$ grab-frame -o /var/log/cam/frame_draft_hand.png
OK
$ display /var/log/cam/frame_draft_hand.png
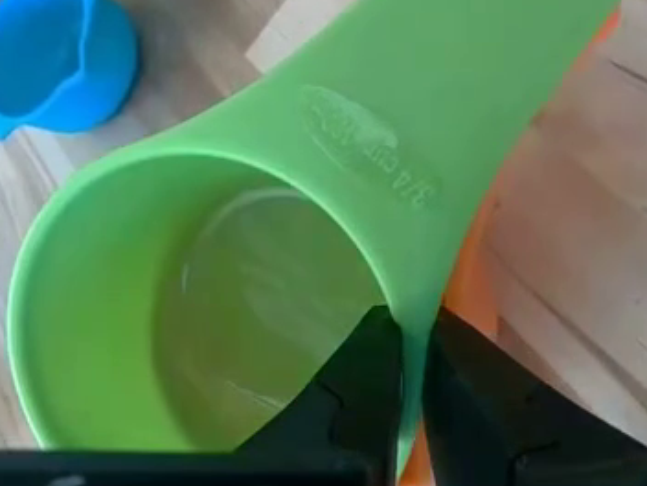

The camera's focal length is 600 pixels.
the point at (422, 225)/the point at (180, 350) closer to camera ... The point at (422, 225)
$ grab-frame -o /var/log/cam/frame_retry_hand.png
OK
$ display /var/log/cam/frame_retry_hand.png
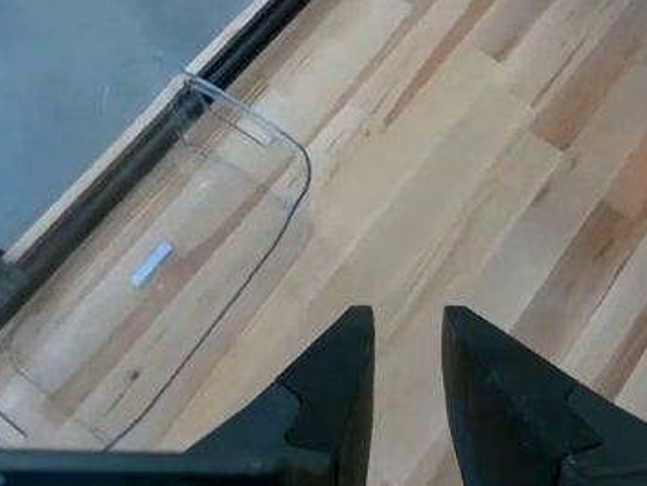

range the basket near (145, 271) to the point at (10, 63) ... 147 centimetres
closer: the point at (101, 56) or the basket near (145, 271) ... The basket near (145, 271)
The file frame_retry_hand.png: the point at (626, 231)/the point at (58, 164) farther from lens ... The point at (58, 164)
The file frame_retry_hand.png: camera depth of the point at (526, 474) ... 7 centimetres
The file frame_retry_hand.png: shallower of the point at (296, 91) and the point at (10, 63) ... The point at (296, 91)
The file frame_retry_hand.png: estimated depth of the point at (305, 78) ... 53 centimetres
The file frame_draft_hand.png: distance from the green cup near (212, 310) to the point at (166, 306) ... 1 centimetre
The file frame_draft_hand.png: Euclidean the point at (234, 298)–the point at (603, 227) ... 10 centimetres
